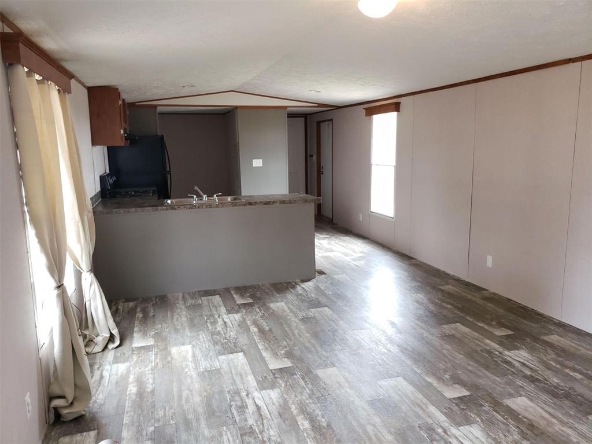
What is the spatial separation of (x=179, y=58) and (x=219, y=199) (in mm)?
1895

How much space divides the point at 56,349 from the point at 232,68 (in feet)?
10.2

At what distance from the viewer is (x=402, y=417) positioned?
261 cm

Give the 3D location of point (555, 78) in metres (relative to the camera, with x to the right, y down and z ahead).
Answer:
(2.14, -1.18, 3.84)

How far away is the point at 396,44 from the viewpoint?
3.51 metres

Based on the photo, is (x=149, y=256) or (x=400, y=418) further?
(x=149, y=256)

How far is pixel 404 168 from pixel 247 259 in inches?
102

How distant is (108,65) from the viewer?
3.51m

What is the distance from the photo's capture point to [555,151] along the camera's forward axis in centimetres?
389

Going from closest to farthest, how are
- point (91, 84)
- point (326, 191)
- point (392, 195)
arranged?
1. point (91, 84)
2. point (392, 195)
3. point (326, 191)

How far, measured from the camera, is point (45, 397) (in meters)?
2.57

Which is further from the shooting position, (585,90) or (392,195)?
(392,195)

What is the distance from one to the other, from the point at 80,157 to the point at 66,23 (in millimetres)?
1293

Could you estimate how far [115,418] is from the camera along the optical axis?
264cm

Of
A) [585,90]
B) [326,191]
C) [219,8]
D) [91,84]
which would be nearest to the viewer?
[219,8]

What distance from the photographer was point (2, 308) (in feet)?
6.39

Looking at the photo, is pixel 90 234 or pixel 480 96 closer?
pixel 90 234

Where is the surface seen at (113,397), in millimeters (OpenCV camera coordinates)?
(-1119, 1072, 2854)

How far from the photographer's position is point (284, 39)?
3459mm

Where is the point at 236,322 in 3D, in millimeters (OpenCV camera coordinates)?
(-515, 866, 4016)

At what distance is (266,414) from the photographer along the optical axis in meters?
2.66

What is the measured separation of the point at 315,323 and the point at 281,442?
1.61 meters

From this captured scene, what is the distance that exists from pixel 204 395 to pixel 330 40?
8.73 feet
